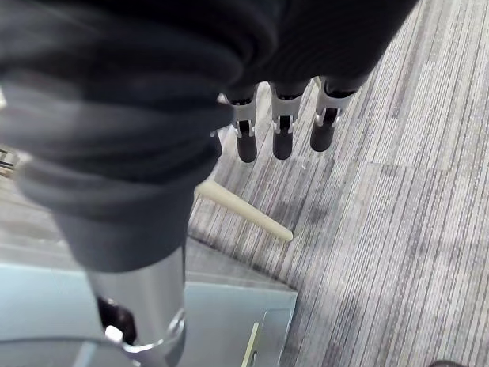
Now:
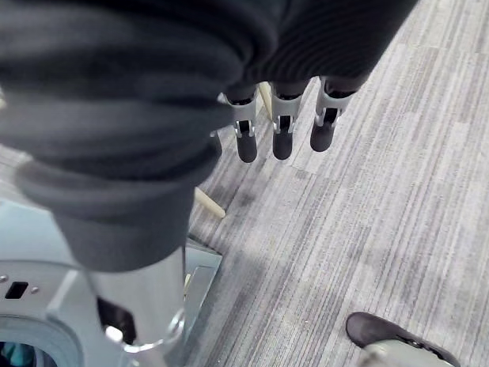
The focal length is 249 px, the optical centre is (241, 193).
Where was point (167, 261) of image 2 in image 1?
on the gripper
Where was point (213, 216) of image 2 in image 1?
[278, 240]
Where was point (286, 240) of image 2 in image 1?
[386, 265]
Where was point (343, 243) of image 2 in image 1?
[482, 262]
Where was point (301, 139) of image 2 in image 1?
[379, 126]
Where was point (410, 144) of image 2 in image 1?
out of view
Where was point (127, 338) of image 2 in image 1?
on the gripper
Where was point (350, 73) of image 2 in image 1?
on the gripper
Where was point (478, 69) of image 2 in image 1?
out of view
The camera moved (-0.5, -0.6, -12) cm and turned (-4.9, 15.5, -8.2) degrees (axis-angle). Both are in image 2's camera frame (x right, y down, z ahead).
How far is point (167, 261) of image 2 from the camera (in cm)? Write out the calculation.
In image 1: it moves with the camera, so can't triangulate
Estimated depth ≈ 6.6 cm
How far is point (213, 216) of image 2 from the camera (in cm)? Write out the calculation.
In image 1: (278, 240)
Lens distortion: small
Corrected for the turn = (278, 240) rotated by (4.9, -15.5, 8.2) degrees = (205, 218)
Parallax in x = 205 - 213 = -8 px, too small to triangulate
Estimated depth ≈ 68.7 cm
